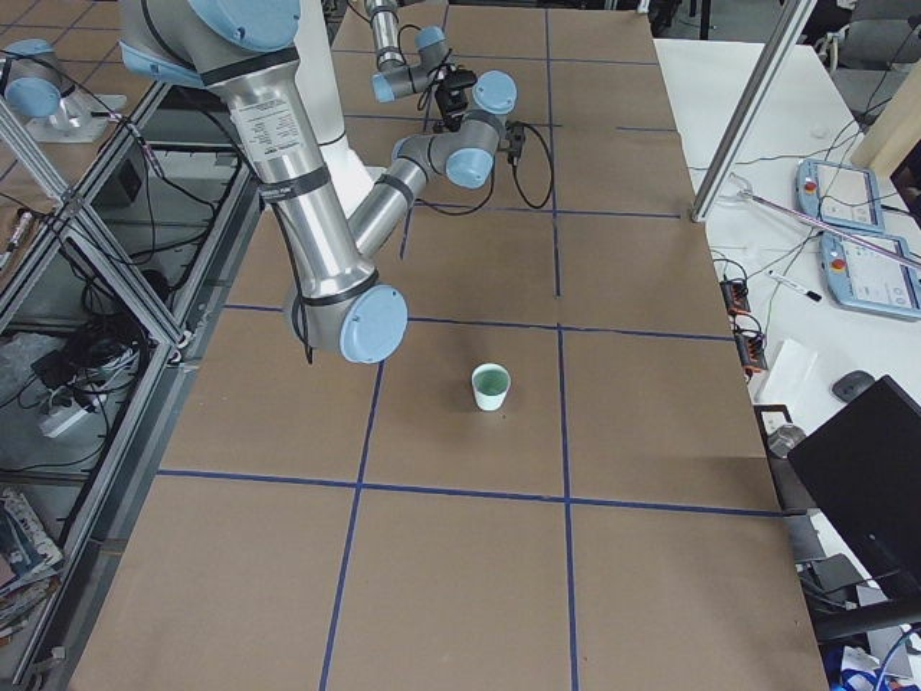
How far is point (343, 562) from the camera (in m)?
0.94
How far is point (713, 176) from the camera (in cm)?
131.8
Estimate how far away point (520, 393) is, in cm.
114.1
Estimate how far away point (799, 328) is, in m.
1.36
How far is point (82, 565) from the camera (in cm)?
172.7
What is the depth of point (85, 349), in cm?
200.8
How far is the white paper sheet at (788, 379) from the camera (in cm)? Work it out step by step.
Edges: (771, 371), (805, 387)
Physical span ≈ 8.4 cm
Span in the image = √((805 − 771)² + (387 − 371)²) = 38 px
Focal length ≈ 530 px
Distance = focal length × physical span ÷ span in the image = 530 × 8.4 ÷ 38 = 117.2 cm
